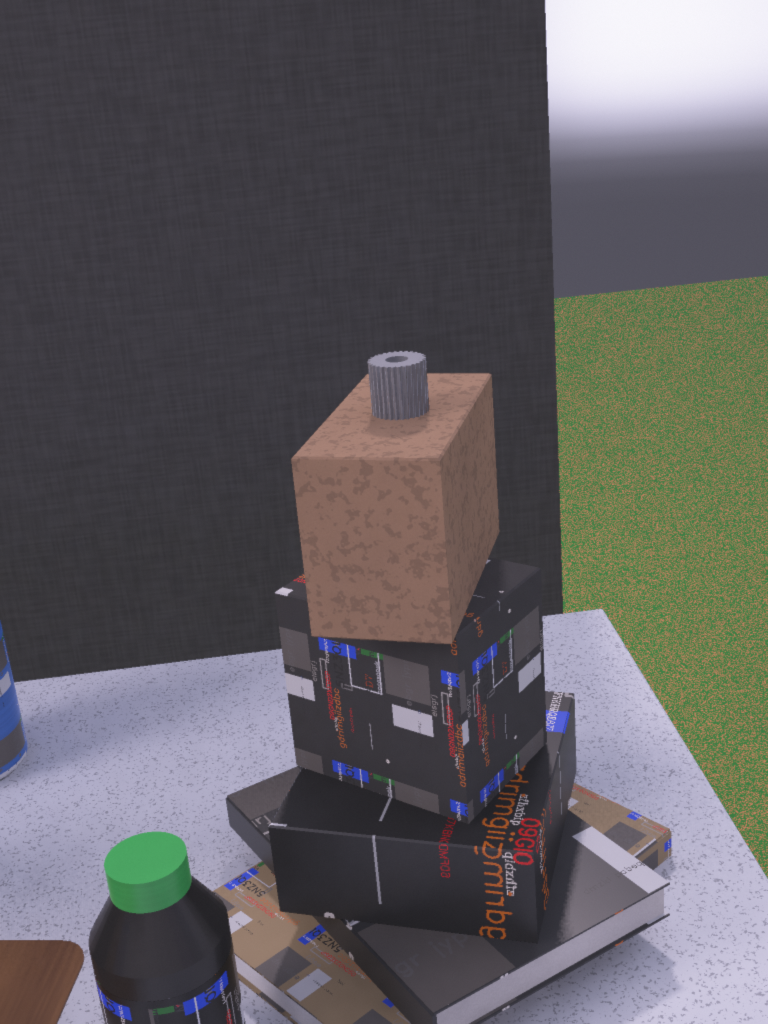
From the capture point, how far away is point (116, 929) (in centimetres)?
45.7

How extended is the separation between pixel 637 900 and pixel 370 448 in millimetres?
226

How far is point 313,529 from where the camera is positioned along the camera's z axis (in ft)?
1.533

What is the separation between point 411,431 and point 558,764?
17.4 cm

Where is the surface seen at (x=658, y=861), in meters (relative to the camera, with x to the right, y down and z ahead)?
(0.129, 0.164, 0.596)

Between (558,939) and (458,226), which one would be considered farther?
(458,226)

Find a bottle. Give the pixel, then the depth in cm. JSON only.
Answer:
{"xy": [162, 940], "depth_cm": 45.3}

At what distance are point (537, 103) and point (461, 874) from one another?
1.855 feet

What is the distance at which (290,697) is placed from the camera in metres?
0.545

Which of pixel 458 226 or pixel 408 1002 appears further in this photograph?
pixel 458 226

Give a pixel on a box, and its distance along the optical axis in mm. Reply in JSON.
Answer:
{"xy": [398, 513], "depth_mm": 456}

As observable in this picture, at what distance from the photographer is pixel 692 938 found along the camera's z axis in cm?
55.1

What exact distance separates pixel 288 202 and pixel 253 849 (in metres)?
0.463

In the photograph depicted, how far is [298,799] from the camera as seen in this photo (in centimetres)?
53.7

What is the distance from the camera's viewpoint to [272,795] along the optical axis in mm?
619

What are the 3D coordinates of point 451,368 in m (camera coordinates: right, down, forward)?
(0.050, -0.106, 0.934)

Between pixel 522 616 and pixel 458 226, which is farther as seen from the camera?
pixel 458 226

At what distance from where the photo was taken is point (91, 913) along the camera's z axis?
59.8 centimetres

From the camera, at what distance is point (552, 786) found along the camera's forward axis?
536 millimetres
